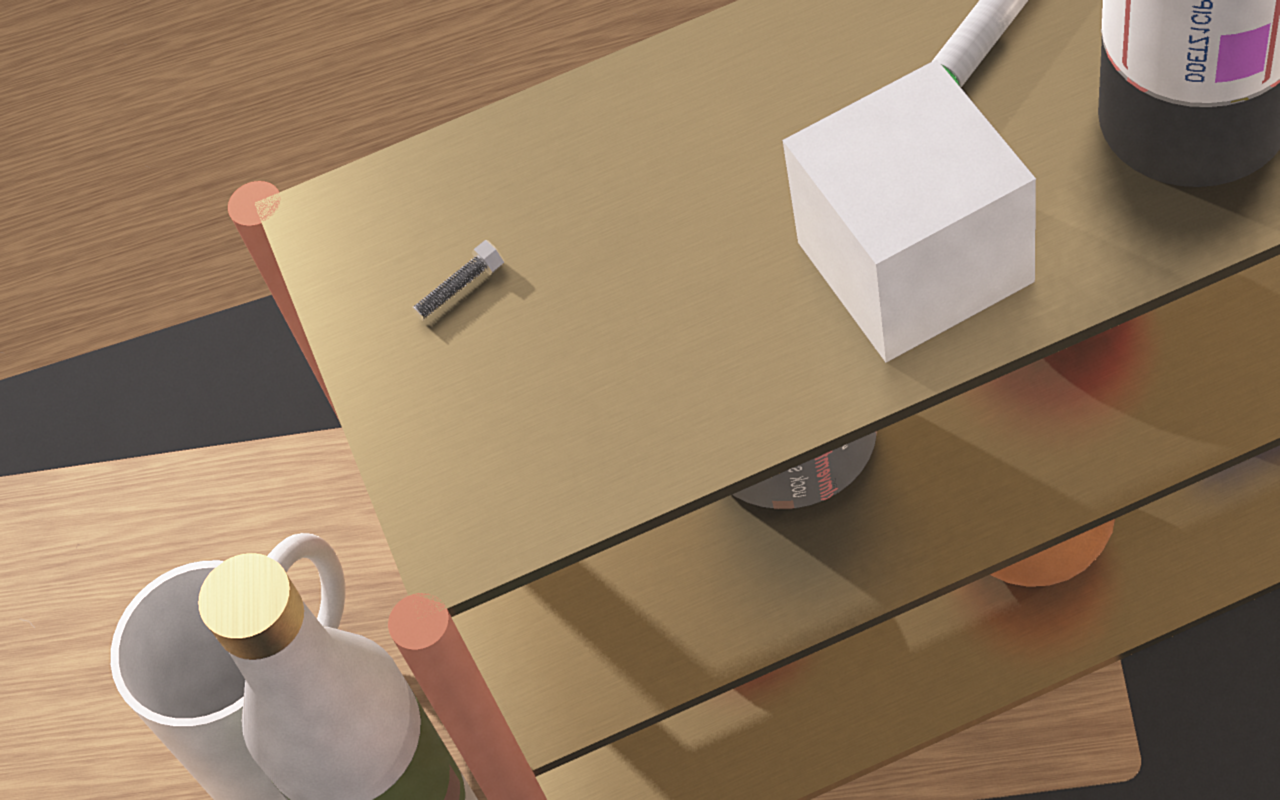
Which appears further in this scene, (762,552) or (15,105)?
(15,105)

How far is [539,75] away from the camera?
2257 mm

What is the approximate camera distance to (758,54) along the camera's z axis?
0.73 metres

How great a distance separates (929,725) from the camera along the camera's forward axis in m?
0.88

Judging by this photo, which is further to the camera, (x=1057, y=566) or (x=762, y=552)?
(x=1057, y=566)

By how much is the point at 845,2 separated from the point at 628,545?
20.9 cm

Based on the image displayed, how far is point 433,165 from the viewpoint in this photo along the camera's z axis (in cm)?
72.3

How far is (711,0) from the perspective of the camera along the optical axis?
89.52 inches

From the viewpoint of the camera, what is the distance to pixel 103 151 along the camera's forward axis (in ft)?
7.52

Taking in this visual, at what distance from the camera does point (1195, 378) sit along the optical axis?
0.79 meters

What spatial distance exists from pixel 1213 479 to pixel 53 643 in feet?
1.67

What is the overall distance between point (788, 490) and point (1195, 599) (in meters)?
0.22

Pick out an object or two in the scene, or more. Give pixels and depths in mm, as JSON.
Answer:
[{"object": "bolt", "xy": [460, 279], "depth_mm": 690}]

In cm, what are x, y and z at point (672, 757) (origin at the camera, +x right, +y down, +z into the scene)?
(1.3, 14.6, 88.4)

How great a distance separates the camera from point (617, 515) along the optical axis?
645mm

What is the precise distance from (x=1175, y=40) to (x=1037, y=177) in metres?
0.08

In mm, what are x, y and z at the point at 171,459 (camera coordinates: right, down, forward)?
(-217, 28, 1003)

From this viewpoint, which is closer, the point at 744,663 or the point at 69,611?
the point at 744,663
